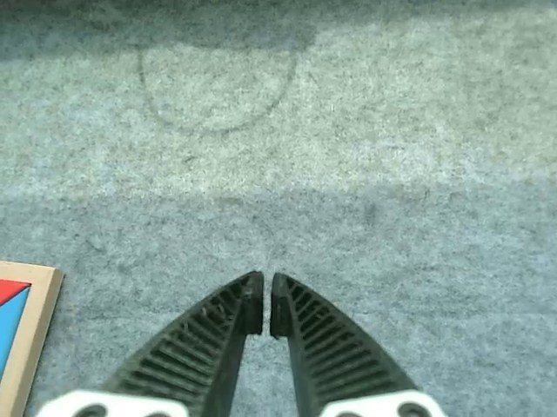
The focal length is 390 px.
camera to the spot at pixel [480, 87] distance pls
Answer in cm. Use a full sentence. The distance between the lens and the spot at pixel [480, 87] is 21.9 cm.
I'd like the distance from the camera to the tray at [39, 334]. Answer in cm. Use a full sentence. The range from the camera to the tray at [39, 334] is 18.7 cm.
Could you check if the spot at pixel [22, 164] is closer to the camera than 36 cm? Yes or no? yes
What is the true 3D distance from the tray at [39, 334] to the spot at pixel [480, 87]? Answer in cm. Use a full sentence. The tray at [39, 334] and the spot at pixel [480, 87] are 26.1 cm apart.
Looking at this photo, what's the depth of the spot at pixel [331, 168]? Answer in cm. Use a full sentence. The spot at pixel [331, 168] is at a depth of 20.9 cm.
Estimate depth: the spot at pixel [93, 223]. Answer in cm. Use a full sentence. Measured from the camera, the spot at pixel [93, 223] is 21.1 cm away.
What is the depth value of the spot at pixel [197, 202]? Answer in cm. Use a full sentence. The range from the camera to the spot at pixel [197, 202] is 21.0 cm.
